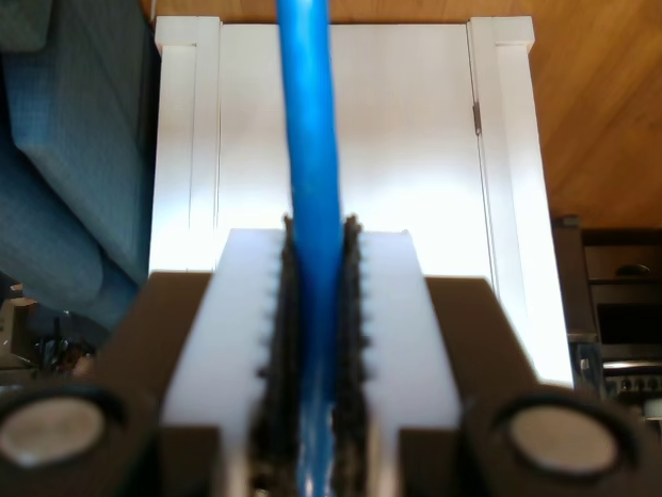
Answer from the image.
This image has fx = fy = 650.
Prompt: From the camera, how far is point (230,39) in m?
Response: 1.96 meters

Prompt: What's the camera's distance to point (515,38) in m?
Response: 1.92 meters

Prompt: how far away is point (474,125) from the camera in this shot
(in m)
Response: 1.84 meters

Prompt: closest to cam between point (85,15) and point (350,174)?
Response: Point (85,15)

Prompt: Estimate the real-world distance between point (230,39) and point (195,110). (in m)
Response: 0.26 meters

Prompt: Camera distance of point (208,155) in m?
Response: 1.83 meters

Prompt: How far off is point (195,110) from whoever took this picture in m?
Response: 1.87 meters

